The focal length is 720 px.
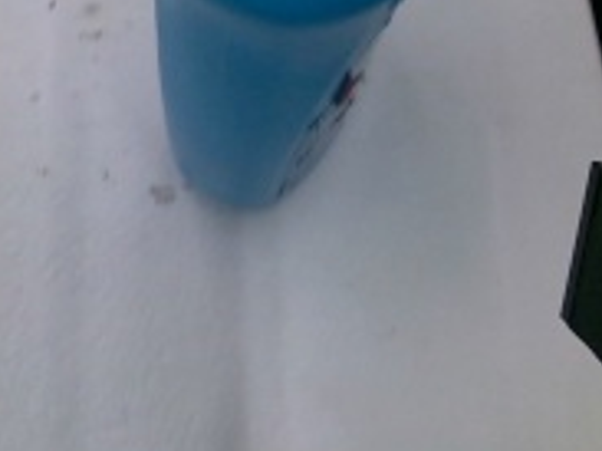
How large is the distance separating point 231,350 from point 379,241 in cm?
6.3

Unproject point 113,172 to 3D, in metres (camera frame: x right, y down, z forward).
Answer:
(-0.066, -0.018, 0.245)

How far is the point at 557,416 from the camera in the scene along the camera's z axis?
25.3 cm

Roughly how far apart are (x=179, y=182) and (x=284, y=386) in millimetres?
77

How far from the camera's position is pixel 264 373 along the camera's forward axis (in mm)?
242

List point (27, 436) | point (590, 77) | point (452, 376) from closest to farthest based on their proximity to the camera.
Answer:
1. point (27, 436)
2. point (452, 376)
3. point (590, 77)

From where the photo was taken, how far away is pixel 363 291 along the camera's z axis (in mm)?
250

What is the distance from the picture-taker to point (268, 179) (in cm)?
19.8

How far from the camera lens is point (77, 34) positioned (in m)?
0.250

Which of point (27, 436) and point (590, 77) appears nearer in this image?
point (27, 436)

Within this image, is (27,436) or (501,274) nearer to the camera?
(27,436)

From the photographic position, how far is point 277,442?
0.239 metres

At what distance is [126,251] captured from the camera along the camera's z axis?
241mm

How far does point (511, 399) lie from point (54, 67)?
194 mm

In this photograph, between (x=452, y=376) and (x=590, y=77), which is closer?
(x=452, y=376)

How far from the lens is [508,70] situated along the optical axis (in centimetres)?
26.9

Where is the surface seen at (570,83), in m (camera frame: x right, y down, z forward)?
(0.096, -0.051, 0.271)

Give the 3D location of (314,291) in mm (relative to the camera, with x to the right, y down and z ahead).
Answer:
(3, 22, 248)

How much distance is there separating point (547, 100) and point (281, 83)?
0.165 m

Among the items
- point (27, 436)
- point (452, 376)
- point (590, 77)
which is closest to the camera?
point (27, 436)

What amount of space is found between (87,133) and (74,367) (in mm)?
81

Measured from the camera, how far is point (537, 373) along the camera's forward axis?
0.834 ft

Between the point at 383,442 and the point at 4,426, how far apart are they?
12.4 cm
